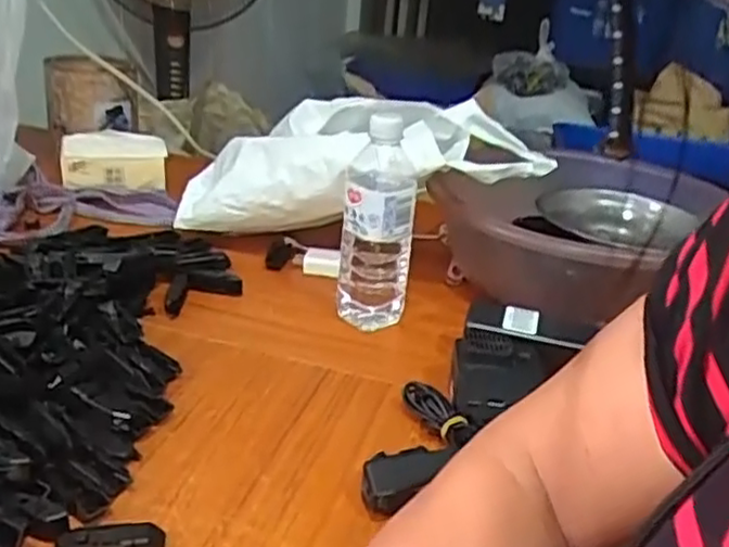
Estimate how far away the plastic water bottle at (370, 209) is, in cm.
74.5
